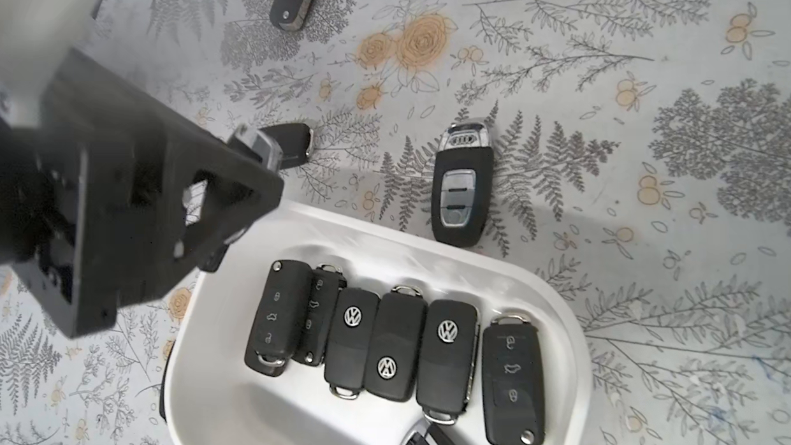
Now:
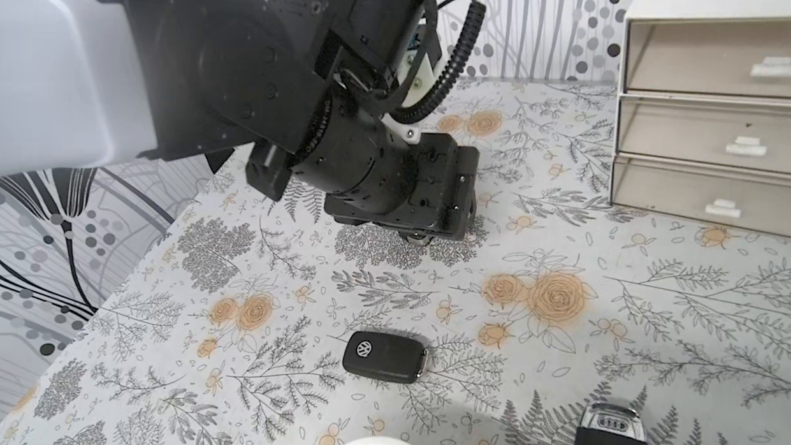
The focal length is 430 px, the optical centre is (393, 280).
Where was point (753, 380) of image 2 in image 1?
[588, 64]
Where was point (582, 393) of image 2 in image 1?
[445, 125]
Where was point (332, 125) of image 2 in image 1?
out of view
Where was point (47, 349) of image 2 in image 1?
hidden
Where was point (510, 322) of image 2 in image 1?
[383, 80]
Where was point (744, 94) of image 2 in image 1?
out of view
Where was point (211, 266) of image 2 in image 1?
hidden
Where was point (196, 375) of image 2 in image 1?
hidden
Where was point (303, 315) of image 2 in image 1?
hidden
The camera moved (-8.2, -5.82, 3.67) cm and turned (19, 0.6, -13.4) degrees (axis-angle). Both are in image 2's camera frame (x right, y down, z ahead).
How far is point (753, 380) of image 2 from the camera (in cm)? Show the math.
In image 1: (588, 64)
Lens distortion: small, but non-square pixels can throw off triangulation
Estimated depth ≈ 25.9 cm
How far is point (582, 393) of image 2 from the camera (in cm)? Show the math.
In image 1: (445, 125)
Lens distortion: small, but non-square pixels can throw off triangulation
Estimated depth ≈ 28.7 cm
